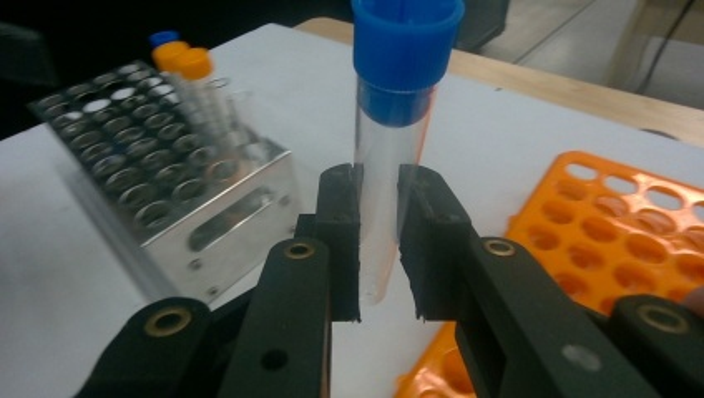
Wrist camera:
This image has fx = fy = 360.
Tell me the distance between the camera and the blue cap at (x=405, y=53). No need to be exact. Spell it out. Five centimetres
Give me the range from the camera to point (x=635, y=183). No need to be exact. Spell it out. Twenty-two centimetres
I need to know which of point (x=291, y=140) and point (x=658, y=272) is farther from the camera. Point (x=291, y=140)
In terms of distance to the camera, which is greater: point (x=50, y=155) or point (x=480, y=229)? Point (x=50, y=155)
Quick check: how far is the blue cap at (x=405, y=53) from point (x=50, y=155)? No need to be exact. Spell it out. Forty-seven centimetres
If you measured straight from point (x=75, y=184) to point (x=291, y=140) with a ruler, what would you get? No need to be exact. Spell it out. Twenty-one centimetres
